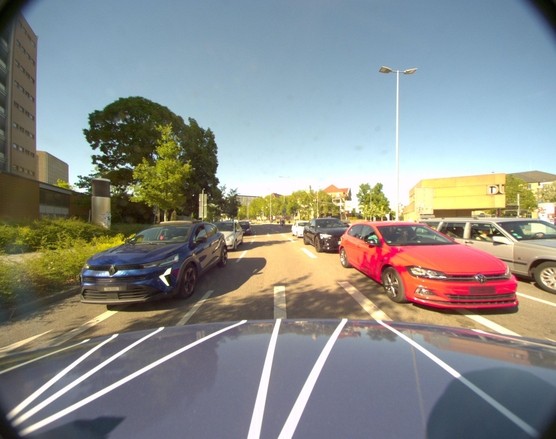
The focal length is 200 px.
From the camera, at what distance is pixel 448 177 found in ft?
94.7

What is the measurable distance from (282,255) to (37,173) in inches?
2260

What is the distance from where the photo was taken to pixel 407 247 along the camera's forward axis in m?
4.75

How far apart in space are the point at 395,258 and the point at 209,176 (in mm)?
31746

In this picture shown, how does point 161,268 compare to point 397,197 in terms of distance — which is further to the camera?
point 397,197

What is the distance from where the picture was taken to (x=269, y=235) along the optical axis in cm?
2126

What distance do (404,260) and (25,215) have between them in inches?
1036

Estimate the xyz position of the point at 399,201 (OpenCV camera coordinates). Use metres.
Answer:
(8.61, -1.47, 13.94)

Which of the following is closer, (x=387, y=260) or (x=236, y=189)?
(x=387, y=260)

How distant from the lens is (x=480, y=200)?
89.6 ft

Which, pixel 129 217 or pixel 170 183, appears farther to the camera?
pixel 129 217

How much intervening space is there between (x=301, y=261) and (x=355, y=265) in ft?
9.69

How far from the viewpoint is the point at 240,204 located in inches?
1298

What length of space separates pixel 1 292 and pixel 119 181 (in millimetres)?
32395

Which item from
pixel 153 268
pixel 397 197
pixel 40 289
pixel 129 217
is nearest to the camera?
pixel 153 268

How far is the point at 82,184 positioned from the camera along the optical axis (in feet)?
50.6

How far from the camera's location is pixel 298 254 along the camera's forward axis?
31.0ft

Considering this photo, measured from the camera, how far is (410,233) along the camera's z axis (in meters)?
4.43

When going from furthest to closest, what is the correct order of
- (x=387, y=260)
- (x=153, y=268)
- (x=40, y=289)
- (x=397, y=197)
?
(x=397, y=197) → (x=40, y=289) → (x=387, y=260) → (x=153, y=268)

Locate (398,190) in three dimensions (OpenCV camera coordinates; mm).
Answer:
(8468, -2239, 13908)

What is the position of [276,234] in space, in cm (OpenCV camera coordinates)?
(-30, 149, 2221)

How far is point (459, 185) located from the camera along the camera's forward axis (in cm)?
2832

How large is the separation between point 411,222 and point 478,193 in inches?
434
